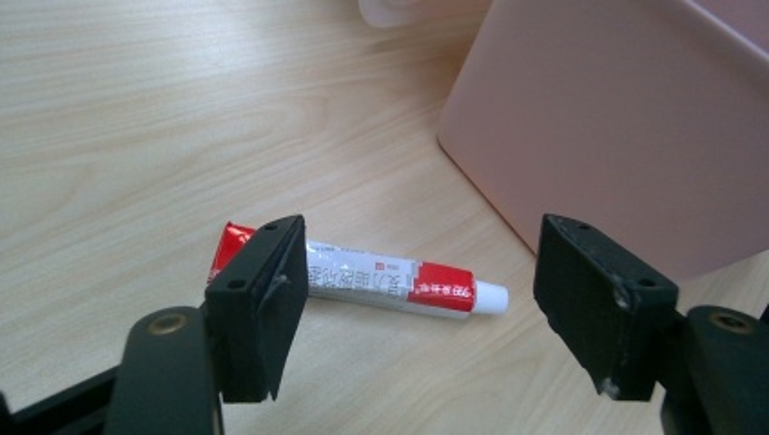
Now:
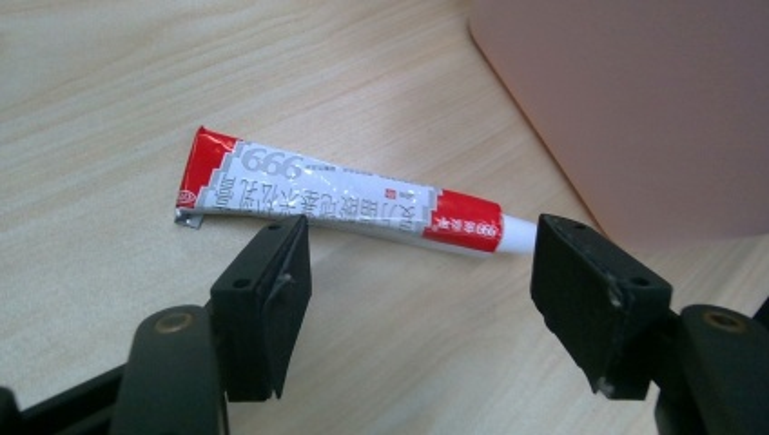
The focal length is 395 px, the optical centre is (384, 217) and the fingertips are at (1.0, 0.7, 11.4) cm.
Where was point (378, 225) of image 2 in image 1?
[370, 291]
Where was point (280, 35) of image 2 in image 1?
[290, 153]
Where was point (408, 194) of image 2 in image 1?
[394, 266]
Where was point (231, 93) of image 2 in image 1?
[252, 197]
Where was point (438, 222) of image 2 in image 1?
[420, 286]
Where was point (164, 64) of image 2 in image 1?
[202, 178]
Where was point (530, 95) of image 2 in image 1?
[491, 186]
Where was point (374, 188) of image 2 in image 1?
[366, 262]
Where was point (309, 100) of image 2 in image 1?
[313, 199]
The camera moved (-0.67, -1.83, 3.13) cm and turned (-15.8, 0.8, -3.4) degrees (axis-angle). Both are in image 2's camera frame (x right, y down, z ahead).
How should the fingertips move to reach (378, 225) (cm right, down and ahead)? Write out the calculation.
Match in image 1: (370, 291)
Lens distortion: small
Without the rotation = (370, 291) rotated by (15.8, -0.8, 3.4) degrees = (364, 180)
Disparity in y = 180 - 225 = -45 px
Pixels from centre = 180 - 217 = -37 px
Depth = (focal length × move down - pixels from centre × move ahead) / disparity = (395 × (-1.83) - (-37) × 3.13) / (-45) = (-722.85 - (-115.81)) / (-45) = -607.04 / (-45) = 13.5 cm
Right of the camera = (x - centre x) × depth / focal length = (378 - 384) × 13.5 / 395 = -0.2 cm
Down from the camera = (y - centre y) × depth / focal length = (225 - 217) × 13.5 / 395 = 0.3 cm
From the fingertips = (right, down, depth) - fingertips = (-0.2, 0.3, 13.5) - (1.0, 0.7, 11.4) = (-1.2, -0.4, 2.1) cm
Between the fingers? no
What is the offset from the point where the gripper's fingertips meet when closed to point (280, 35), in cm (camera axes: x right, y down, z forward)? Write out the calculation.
Match in image 1: (290, 153)
Lens distortion: small
Without the rotation = (290, 153) rotated by (15.8, -0.8, 3.4) degrees = (283, 26)
Disparity in y = 26 - 35 = -9 px, too small to triangulate
Depth by eye ≈ 15.9 cm
Right of the camera = (x - centre x) × depth / focal length = (280 - 384) × 15.9 / 395 = -4.2 cm
Down from the camera = (y - centre y) × depth / focal length = (35 - 217) × 15.9 / 395 = -7.3 cm
From the fingertips = (right, down, depth) - fingertips = (-4.2, -7.3, 15.9) - (1.0, 0.7, 11.4) = (-5.2, -8.0, 4.5) cm
Between the fingers? no
